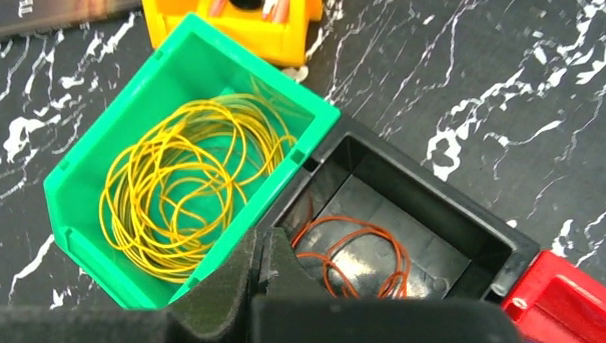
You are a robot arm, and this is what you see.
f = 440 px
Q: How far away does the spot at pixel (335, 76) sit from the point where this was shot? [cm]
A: 33.6 centimetres
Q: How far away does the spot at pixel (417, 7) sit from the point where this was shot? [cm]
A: 34.2 centimetres
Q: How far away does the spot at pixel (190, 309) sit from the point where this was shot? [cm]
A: 7.5 centimetres
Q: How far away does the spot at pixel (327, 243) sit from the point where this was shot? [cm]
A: 29.8 centimetres
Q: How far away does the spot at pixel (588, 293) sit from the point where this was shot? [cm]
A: 20.0 centimetres
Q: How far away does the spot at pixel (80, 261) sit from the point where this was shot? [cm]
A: 28.6 centimetres
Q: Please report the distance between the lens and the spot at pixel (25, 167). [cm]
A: 35.5 centimetres
